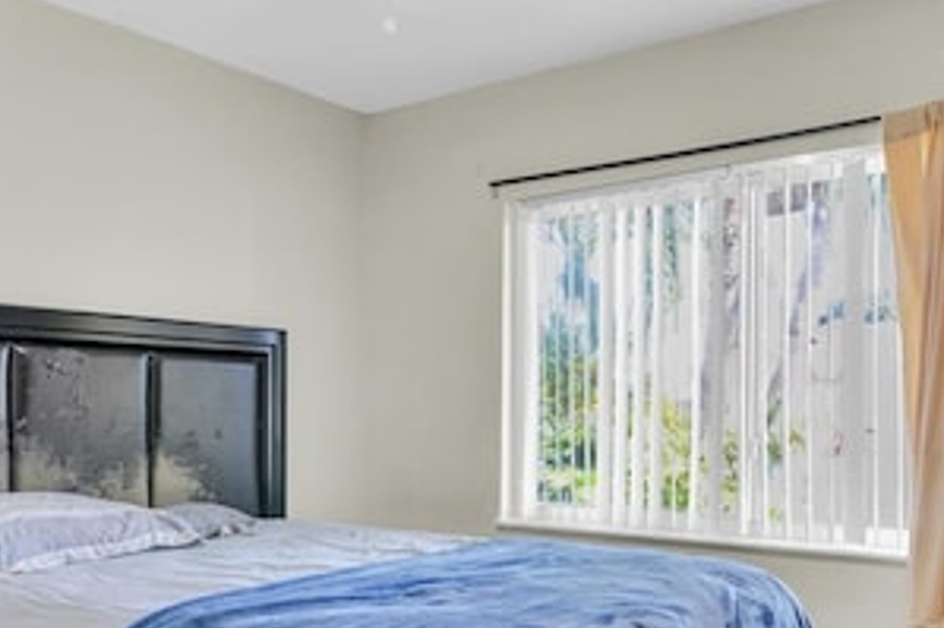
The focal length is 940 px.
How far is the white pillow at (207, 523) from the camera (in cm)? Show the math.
Endpoints: (167, 517), (253, 517)
True size ≈ 30.5 cm
Size in the image = 253 − 167 = 86 px
Distance from the camera = focal length × true size ÷ size in the image = 940 × 30.5 ÷ 86 = 333.4 cm
